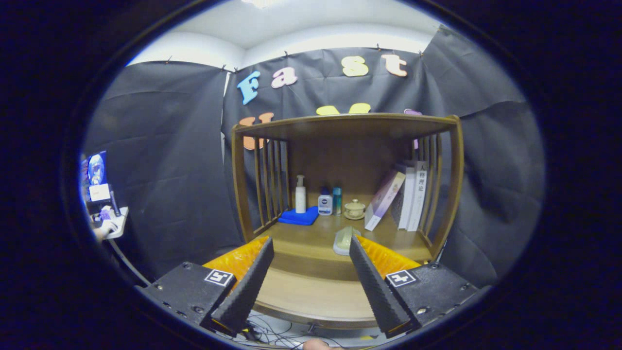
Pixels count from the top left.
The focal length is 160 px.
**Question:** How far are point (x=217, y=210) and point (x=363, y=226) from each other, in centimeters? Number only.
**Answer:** 118.9

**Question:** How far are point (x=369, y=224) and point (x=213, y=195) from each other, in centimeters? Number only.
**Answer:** 121.1

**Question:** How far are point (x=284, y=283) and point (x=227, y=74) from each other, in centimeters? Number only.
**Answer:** 201.1

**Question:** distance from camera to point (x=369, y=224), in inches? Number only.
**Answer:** 19.1

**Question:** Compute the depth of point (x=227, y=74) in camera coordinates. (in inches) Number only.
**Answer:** 43.6

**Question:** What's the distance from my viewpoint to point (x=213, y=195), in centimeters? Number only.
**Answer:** 110.6

